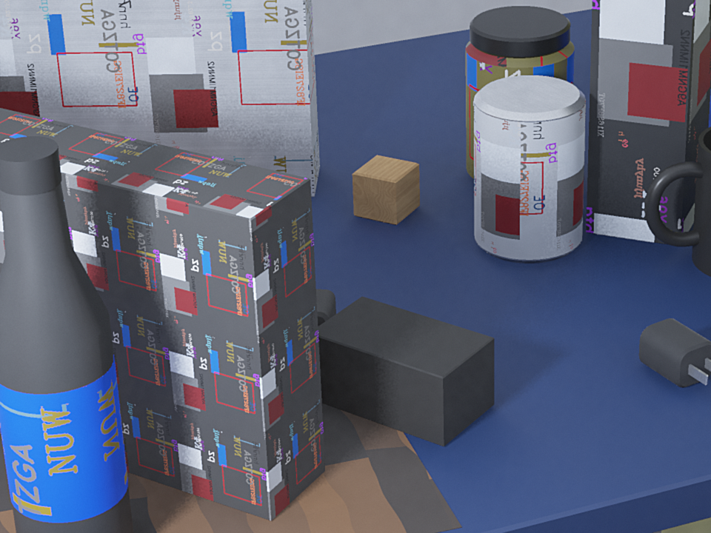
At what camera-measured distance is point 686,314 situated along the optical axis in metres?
1.159

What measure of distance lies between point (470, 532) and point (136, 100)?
1.590ft

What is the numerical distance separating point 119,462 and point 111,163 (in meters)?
0.157

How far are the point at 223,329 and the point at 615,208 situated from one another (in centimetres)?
40.8

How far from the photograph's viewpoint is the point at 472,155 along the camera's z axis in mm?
1330

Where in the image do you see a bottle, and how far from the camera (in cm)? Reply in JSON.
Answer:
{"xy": [55, 361], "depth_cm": 86.8}

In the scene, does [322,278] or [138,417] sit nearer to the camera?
[138,417]

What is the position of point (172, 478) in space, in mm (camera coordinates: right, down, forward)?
(-101, 117, 1001)

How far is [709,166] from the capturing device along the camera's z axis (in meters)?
1.172

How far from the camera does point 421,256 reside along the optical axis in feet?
4.078

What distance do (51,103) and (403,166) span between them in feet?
0.847

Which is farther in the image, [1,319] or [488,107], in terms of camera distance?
[488,107]

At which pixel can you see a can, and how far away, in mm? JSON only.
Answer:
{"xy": [529, 168], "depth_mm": 1191}

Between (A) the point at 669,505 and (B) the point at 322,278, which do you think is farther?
(B) the point at 322,278

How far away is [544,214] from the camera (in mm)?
1207

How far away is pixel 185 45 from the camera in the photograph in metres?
1.283

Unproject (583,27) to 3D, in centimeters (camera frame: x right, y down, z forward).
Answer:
(20.5, -21.4, 163.0)

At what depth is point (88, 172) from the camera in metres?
0.945

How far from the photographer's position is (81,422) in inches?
34.94
